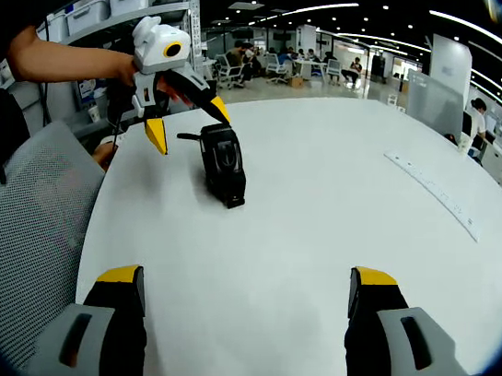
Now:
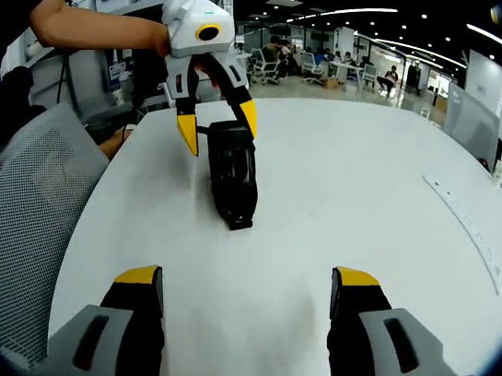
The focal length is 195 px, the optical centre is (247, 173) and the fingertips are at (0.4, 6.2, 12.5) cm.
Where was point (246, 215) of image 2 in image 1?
[239, 195]
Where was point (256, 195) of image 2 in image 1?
[245, 180]
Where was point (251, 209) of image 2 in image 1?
[242, 191]
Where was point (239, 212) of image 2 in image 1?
[233, 193]
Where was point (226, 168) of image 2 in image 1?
[221, 158]
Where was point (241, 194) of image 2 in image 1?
[234, 179]
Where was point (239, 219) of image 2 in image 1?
[234, 198]
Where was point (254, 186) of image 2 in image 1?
[242, 172]
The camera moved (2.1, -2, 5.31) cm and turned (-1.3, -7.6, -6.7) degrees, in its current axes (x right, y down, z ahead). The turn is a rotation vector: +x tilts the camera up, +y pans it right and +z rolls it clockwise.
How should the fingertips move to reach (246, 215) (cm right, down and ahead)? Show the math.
Same point in image 1: (239, 195)
Lens distortion: small
Without the rotation = (239, 195) rotated by (1.3, 7.6, 6.7) degrees = (263, 191)
Shift in y = 191 - 215 = -24 px
Pixels from centre = 191 - 173 = 18 px
Depth = (focal length × move down - pixels from centre × move ahead) / shift = (195 × (-2) - 18 × 5.31) / (-24) = (-390 - 95.58) / (-24) = -485.58 / (-24) = 20.2 cm
Right of the camera = (x - centre x) × depth / focal length = (246 - 247) × 20.2 / 195 = -0.1 cm
Down from the camera = (y - centre y) × depth / focal length = (215 - 173) × 20.2 / 195 = 4.4 cm
Offset = (right, down, depth) - fingertips = (-0.1, 4.4, 20.2) - (0.4, 6.2, 12.5) = (-0.5, -1.8, 7.7) cm
Between the fingers? no
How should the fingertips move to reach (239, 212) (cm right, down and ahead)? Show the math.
Same point in image 1: (233, 193)
Lens distortion: small
Without the rotation = (233, 193) rotated by (1.3, 7.6, 6.7) degrees = (257, 188)
Shift in y = 188 - 212 = -24 px
Pixels from centre = 188 - 173 = 15 px
Depth = (focal length × move down - pixels from centre × move ahead) / shift = (195 × (-2) - 15 × 5.31) / (-24) = (-390 - 79.65) / (-24) = -469.65 / (-24) = 19.6 cm
Right of the camera = (x - centre x) × depth / focal length = (239 - 247) × 19.6 / 195 = -0.8 cm
Down from the camera = (y - centre y) × depth / focal length = (212 - 173) × 19.6 / 195 = 3.9 cm
Offset = (right, down, depth) - fingertips = (-0.8, 3.9, 19.6) - (0.4, 6.2, 12.5) = (-1.2, -2.3, 7.1) cm
Between the fingers? no
